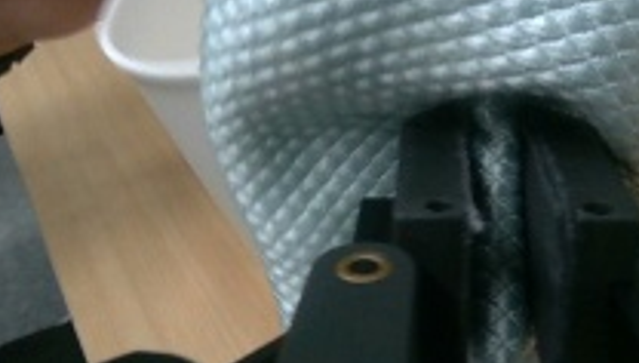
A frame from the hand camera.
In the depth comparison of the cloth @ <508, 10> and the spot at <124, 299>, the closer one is the cloth @ <508, 10>.
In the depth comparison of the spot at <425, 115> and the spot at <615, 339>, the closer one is the spot at <615, 339>.
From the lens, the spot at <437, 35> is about 9 cm away.
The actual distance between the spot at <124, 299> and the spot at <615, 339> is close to 26 cm.
